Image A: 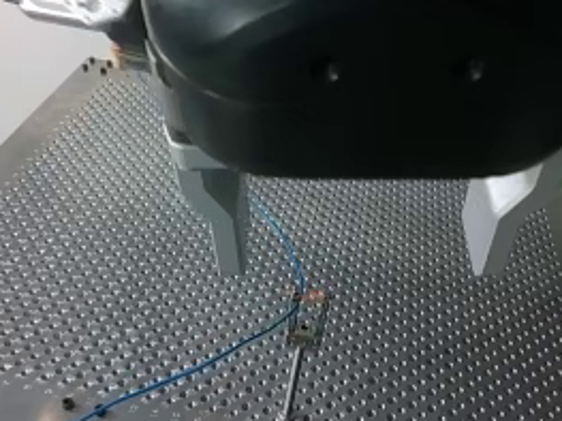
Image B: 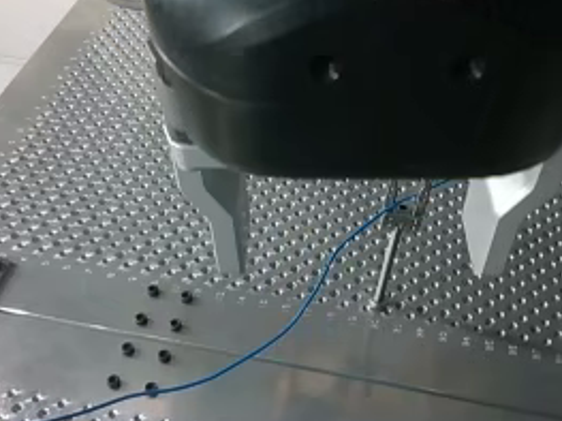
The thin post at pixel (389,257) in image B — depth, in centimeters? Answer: 52.8 centimeters
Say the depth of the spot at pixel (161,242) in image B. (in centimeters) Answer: 61.8 centimeters
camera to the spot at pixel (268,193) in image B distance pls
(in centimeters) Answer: 66.9 centimeters
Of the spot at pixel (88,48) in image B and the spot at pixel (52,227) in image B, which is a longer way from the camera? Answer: the spot at pixel (88,48) in image B
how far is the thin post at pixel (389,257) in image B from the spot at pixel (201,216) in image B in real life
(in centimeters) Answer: 20.5 centimeters
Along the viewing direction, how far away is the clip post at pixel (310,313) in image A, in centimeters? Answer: 71.5 centimeters
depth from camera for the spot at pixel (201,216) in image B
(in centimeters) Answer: 64.3 centimeters
